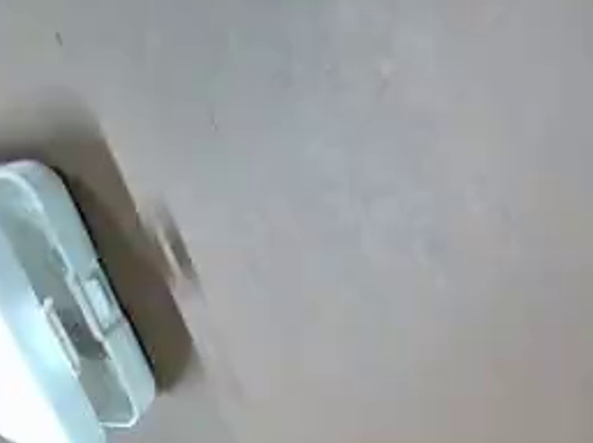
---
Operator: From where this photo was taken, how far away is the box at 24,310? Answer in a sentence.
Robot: Relative to the camera, the box at 24,310 sits at a depth of 31.7 cm.
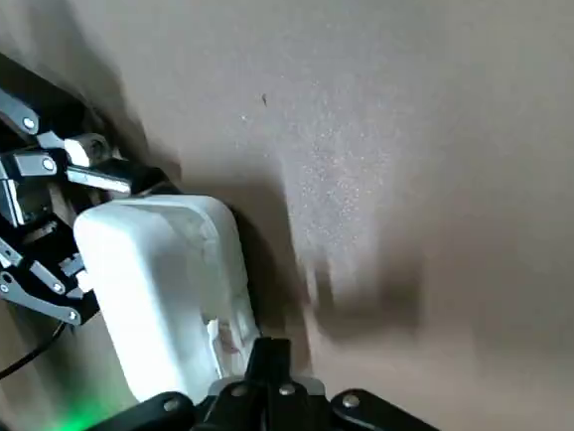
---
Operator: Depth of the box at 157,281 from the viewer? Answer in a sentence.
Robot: The box at 157,281 has a depth from the camera of 14.8 cm.
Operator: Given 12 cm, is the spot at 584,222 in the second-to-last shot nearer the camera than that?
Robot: No.
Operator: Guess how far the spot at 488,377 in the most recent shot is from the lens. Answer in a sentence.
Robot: The distance between the lens and the spot at 488,377 in the most recent shot is 13.1 cm.
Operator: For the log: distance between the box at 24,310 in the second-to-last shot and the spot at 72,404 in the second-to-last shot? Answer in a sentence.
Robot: The segment joining the box at 24,310 in the second-to-last shot and the spot at 72,404 in the second-to-last shot has a length of 4.0 cm.
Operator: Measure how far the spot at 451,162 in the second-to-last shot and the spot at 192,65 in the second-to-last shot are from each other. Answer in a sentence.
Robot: The vector from the spot at 451,162 in the second-to-last shot to the spot at 192,65 in the second-to-last shot has a length of 8.5 cm.
